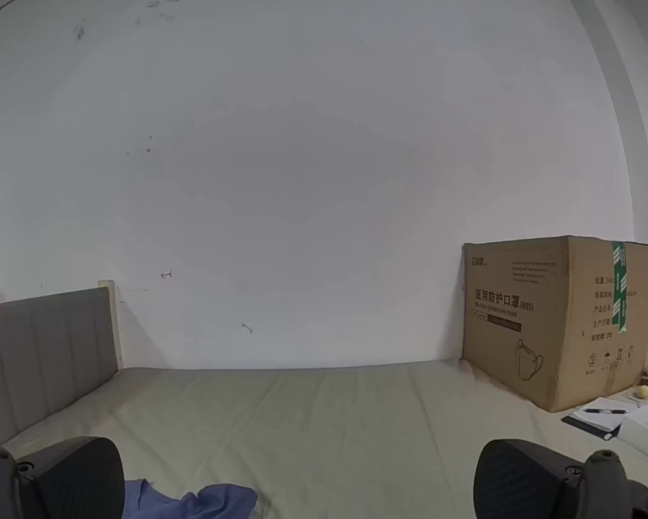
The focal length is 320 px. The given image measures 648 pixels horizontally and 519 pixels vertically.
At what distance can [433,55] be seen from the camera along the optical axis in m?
1.29

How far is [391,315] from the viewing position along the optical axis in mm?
1260

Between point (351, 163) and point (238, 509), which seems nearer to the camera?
point (238, 509)

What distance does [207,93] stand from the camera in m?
1.20

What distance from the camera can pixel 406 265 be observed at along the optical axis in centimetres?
126.9

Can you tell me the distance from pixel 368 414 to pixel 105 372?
39.17 inches

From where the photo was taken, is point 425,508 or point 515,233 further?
point 515,233

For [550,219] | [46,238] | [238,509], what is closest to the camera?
[238,509]

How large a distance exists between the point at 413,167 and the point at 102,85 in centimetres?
152.5

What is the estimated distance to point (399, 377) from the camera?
1.06 m

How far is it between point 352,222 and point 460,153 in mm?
597

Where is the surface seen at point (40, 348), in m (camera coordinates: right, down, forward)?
(-0.825, 0.241, 0.644)

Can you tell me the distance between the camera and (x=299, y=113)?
1.24 m

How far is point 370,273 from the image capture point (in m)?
1.26

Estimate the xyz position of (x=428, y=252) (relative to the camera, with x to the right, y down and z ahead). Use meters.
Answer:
(0.434, -0.034, 1.278)

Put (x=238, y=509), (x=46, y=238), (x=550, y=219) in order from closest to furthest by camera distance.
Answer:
(x=238, y=509), (x=46, y=238), (x=550, y=219)

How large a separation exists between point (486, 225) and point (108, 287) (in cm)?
165.6

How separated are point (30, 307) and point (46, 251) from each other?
708 millimetres

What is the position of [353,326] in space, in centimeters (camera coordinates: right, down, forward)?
(12.1, 26.7, 124.5)

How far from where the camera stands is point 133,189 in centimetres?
116.9

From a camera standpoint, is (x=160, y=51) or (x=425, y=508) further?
(x=160, y=51)

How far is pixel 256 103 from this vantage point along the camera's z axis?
1222 millimetres

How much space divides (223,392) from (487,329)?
38.78 inches
